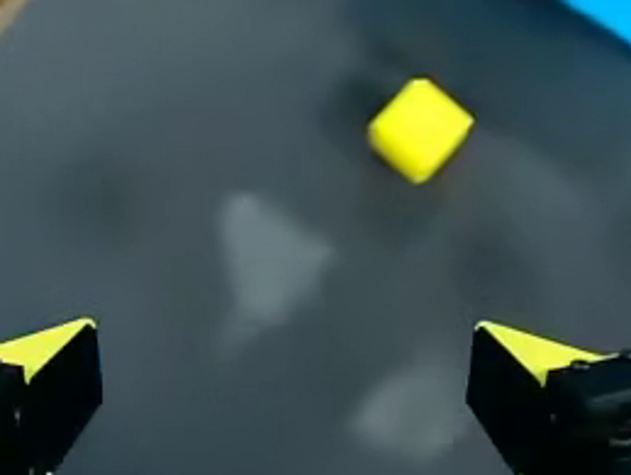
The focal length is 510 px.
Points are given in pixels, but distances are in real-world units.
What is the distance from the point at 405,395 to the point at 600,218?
0.127 metres

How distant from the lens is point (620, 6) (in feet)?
0.695

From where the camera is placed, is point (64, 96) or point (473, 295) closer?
point (473, 295)

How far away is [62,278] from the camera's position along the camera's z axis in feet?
0.839

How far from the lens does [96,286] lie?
253 millimetres

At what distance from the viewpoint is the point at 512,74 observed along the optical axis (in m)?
0.244

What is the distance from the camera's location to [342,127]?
25.1 centimetres

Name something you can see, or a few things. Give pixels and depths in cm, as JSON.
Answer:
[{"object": "yellow cube", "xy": [422, 135], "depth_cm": 21.4}]

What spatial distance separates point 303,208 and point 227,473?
138 millimetres

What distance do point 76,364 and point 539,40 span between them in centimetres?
26.2

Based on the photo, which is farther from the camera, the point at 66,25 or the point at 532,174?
the point at 66,25

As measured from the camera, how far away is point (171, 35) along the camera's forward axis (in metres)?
0.270

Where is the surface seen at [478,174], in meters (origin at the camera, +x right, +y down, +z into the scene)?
(0.079, -0.029, 0.239)

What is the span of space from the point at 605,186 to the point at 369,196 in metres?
0.122

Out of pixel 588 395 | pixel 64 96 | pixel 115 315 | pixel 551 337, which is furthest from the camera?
pixel 64 96

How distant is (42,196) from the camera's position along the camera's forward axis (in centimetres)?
26.5

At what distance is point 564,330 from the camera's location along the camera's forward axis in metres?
0.224

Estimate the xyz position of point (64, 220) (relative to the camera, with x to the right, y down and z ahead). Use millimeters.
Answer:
(-138, -5, 261)
